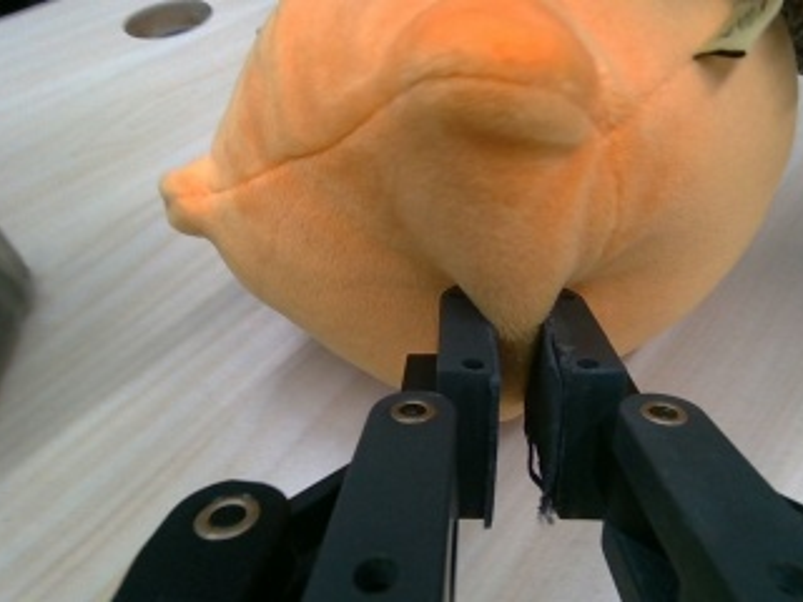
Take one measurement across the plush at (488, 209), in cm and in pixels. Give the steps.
True size ≈ 13.5 cm
Endpoints: (166, 209), (764, 209)
Size in pixels = 764 - 166 = 598 px
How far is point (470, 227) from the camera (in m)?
0.086
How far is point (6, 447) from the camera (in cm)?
15.1
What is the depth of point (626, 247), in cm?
9.7
